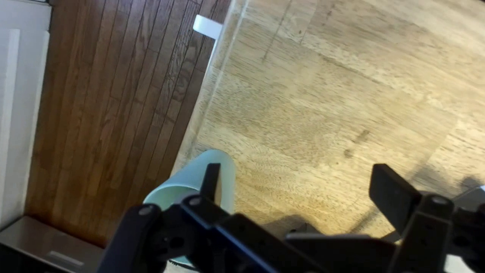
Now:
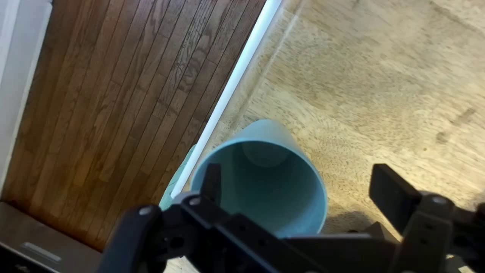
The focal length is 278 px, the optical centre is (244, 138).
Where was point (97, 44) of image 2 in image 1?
[93, 65]
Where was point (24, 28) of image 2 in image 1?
[26, 58]
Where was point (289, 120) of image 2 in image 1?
[230, 149]
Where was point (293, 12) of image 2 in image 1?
[219, 68]
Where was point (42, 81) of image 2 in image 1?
[48, 103]
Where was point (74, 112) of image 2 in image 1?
[81, 128]
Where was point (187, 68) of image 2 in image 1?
[178, 78]
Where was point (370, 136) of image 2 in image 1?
[294, 156]
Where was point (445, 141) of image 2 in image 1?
[351, 156]
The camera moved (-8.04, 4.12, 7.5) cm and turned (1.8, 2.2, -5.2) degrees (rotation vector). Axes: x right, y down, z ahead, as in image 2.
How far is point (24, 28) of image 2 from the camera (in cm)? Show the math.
Match in image 1: (26, 58)
Lens distortion: small
Without the rotation = (26, 58) rotated by (-1.8, -2.2, 5.2) degrees = (19, 45)
Parallax in y = 45 - 28 = 17 px
Pixels from centre = 45 - 138 = -93 px
Depth = (focal length × move down - pixels from centre × move ahead) / parallax = (278 × 4.12 - (-93) × 7.5) / 17 = (1145.36 - (-697.5)) / 17 = 1842.86 / 17 = 108.4 cm
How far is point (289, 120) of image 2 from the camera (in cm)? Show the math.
Match in image 1: (230, 149)
Lens distortion: small
Without the rotation = (230, 149) rotated by (-1.8, -2.2, 5.2) degrees = (218, 156)
Parallax in x = 218 - 289 = -71 px
Pixels from centre = 218 - 244 = -26 px
Depth = (focal length × move right - pixels from centre × move ahead) / parallax = (278 × (-8.04) - (-26) × 7.5) / (-71) = (-2235.12 - (-195)) / (-71) = -2040.12 / (-71) = 28.7 cm
